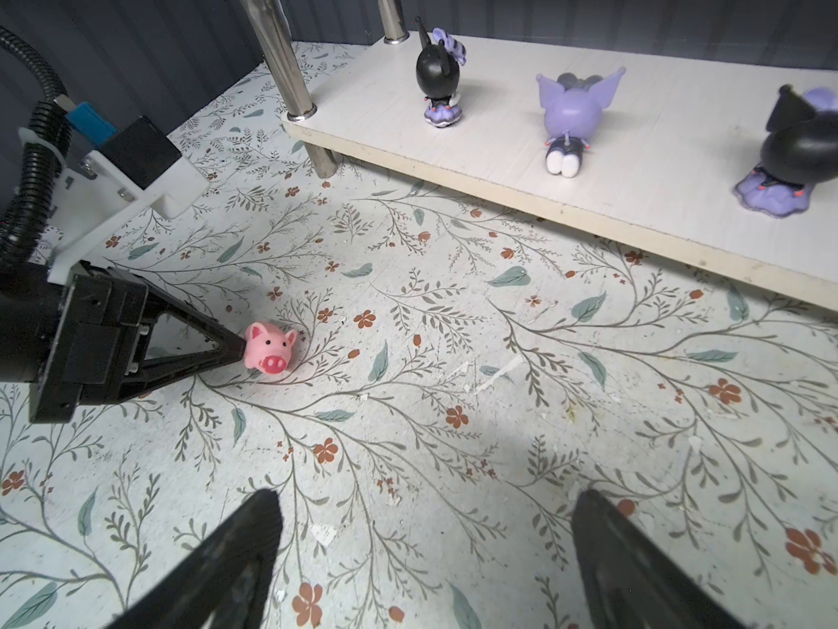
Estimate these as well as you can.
- L/R of the pink pig w.r.t. gripper: Left
- side shift to align with the purple toy at (576, 99): Right 9.9 cm
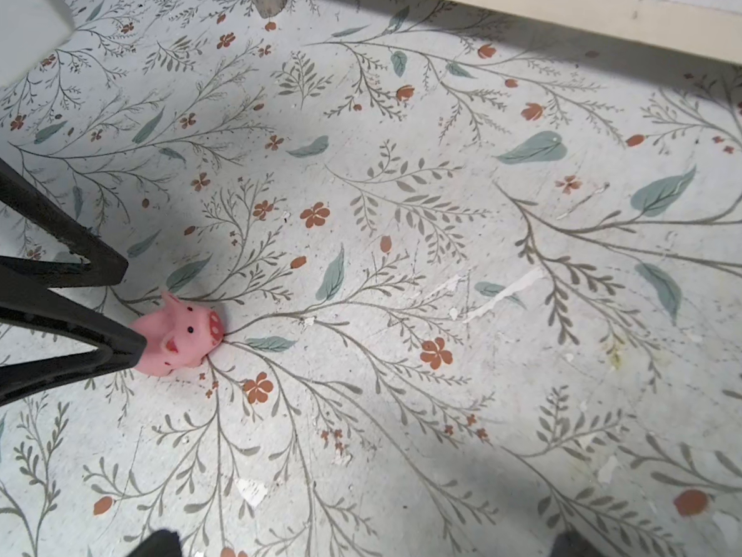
- L/R of the pink pig toy w.r.t. gripper: Left
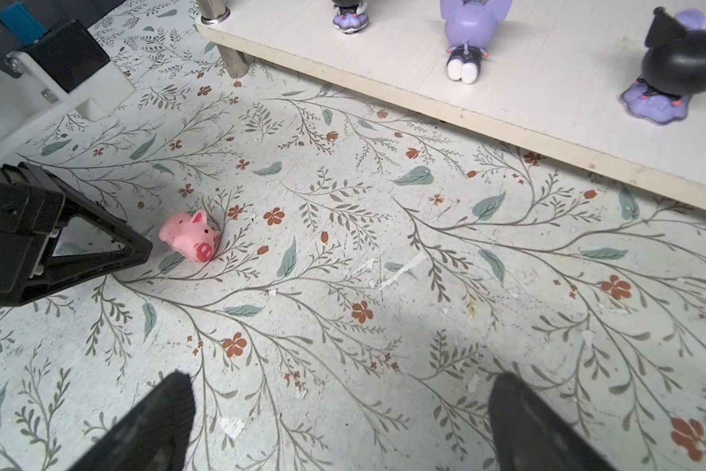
- L/R of the purple toy at (475, 13) w.r.t. gripper: Right
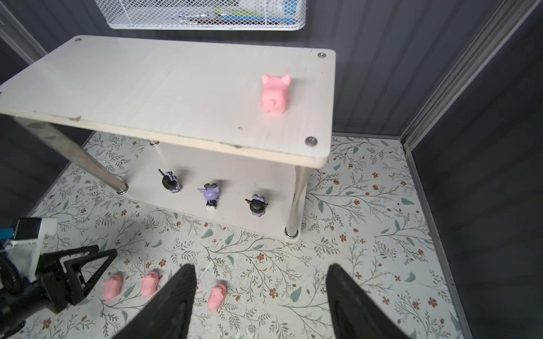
- L/R of the small pink plastic pig figurine at (276, 91) w.r.t. gripper: Right
